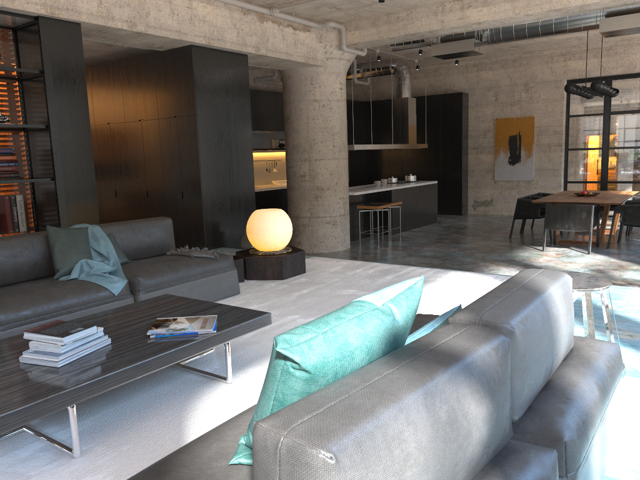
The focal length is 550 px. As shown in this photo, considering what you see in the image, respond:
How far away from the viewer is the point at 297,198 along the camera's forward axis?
9318mm

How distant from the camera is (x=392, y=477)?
106 cm

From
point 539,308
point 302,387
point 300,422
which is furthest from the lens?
point 539,308

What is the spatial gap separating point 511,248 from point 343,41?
429 cm

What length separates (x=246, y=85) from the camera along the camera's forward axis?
7601 millimetres

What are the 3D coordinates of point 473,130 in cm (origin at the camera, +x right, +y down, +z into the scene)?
(383, -274, 1385)

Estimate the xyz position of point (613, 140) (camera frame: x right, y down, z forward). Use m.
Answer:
(6.51, -2.20, 12.30)

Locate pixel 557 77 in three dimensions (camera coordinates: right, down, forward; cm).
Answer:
(539, -367, 1256)

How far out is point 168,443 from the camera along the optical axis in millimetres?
2303

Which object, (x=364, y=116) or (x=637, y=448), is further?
(x=364, y=116)

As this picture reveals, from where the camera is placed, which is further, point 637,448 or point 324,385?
point 637,448

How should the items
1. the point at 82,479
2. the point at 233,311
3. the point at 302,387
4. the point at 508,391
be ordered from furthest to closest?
the point at 233,311 > the point at 82,479 > the point at 508,391 > the point at 302,387

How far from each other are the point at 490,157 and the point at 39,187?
424 inches

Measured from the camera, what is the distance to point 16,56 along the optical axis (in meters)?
5.67

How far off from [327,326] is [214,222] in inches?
241

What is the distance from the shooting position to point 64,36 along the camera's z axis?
5431 mm

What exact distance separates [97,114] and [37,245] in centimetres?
474

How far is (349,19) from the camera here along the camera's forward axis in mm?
8484

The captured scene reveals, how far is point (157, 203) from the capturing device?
760 centimetres

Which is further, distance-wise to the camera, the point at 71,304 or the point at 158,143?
the point at 158,143

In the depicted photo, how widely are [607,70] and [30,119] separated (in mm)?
11370

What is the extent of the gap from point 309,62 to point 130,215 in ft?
11.5

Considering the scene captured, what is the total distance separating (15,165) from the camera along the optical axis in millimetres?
5463
